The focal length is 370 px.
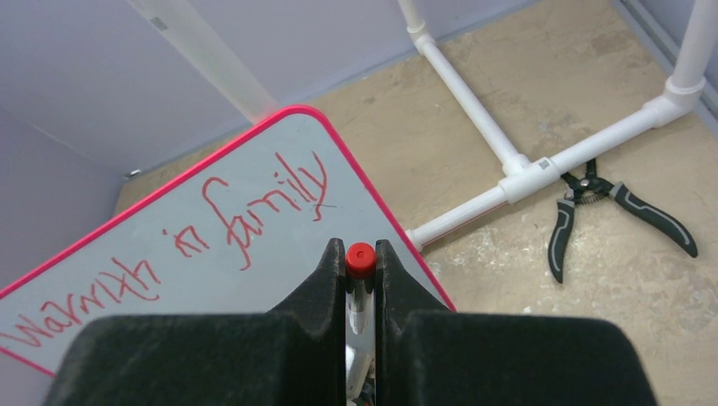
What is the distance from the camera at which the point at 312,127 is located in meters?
0.274

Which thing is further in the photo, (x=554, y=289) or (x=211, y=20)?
(x=211, y=20)

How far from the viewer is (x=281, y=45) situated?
2.288 ft

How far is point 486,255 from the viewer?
456 millimetres

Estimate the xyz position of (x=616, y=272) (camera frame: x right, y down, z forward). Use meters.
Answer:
(0.267, 0.069, 0.388)

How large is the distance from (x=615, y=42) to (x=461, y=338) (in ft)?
2.110

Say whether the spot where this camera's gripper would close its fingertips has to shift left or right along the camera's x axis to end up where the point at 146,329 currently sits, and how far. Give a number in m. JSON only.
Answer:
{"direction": "left", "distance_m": 0.019}

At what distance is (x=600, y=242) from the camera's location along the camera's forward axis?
408 millimetres

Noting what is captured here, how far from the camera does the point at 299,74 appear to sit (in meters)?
0.754

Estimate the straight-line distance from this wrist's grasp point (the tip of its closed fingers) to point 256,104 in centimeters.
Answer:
17.0

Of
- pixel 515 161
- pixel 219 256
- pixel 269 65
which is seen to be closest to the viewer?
pixel 219 256

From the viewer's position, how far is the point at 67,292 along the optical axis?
340 millimetres

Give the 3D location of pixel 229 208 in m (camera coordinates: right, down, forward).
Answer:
(-0.114, 0.000, 0.306)

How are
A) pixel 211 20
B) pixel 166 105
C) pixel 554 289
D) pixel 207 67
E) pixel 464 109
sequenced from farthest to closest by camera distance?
pixel 166 105 → pixel 211 20 → pixel 464 109 → pixel 554 289 → pixel 207 67

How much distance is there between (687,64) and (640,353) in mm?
295

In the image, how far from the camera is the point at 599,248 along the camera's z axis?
0.405 m

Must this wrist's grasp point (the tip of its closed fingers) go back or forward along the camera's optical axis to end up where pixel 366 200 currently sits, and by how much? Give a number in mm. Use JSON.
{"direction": "forward", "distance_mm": 165}

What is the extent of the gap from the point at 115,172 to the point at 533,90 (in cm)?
100.5

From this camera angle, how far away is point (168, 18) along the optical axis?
208 mm

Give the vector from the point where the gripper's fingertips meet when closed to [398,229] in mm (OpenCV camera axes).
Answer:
(31, -7, 186)

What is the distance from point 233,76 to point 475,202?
323 mm

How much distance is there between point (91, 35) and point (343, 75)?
464 millimetres

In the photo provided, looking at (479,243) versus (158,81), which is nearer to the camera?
(479,243)

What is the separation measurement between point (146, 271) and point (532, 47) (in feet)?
1.997

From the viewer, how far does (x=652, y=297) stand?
14.36 inches

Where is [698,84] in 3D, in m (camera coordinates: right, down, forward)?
(0.356, -0.133, 0.390)

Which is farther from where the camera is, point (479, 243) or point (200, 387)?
point (479, 243)
